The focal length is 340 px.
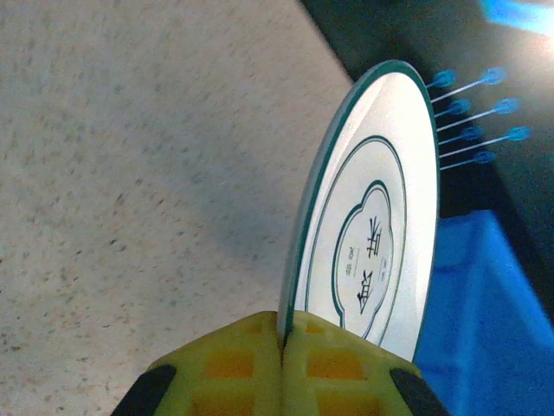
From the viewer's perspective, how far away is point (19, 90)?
172mm

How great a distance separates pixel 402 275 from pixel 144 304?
15.4cm

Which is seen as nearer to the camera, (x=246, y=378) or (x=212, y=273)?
(x=246, y=378)

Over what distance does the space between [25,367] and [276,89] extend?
0.26 m

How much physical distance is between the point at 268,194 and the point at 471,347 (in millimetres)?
192

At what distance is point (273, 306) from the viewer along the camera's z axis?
25.7cm

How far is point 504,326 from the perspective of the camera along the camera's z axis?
43.6 centimetres

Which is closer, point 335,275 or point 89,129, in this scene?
point 335,275

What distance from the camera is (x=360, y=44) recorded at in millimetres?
355

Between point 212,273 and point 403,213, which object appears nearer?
point 403,213

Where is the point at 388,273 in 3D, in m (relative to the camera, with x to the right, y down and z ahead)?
(0.060, 0.035, 0.181)

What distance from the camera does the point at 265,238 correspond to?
0.864ft

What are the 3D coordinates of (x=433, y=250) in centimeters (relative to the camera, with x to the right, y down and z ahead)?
(10.1, 2.8, 21.8)

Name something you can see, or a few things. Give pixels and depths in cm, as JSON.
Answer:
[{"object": "blue bin", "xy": [489, 321], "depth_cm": 44.3}, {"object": "white plate", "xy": [372, 225], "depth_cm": 15.5}]

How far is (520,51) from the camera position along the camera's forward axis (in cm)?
30.2

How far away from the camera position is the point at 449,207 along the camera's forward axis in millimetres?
463

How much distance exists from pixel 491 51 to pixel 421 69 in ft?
0.20

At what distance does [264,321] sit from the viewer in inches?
3.26
